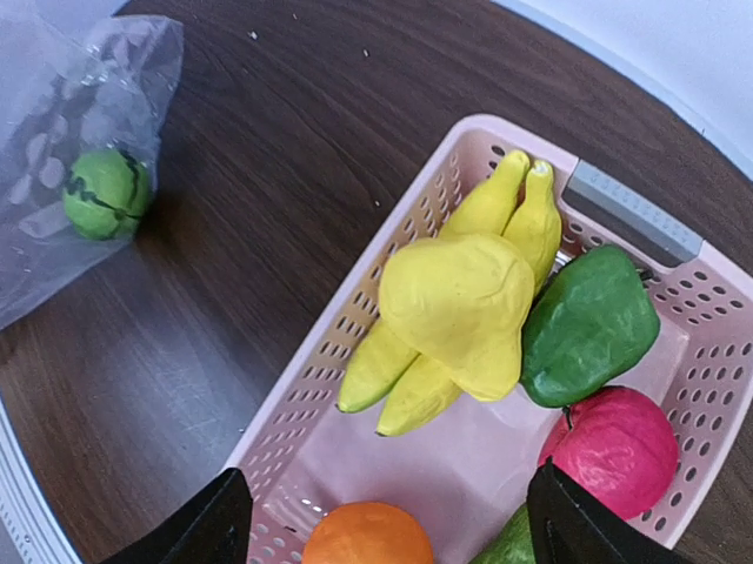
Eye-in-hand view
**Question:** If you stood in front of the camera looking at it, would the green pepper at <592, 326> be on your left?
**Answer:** yes

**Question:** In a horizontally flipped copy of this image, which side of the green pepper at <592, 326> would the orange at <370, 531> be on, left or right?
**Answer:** right

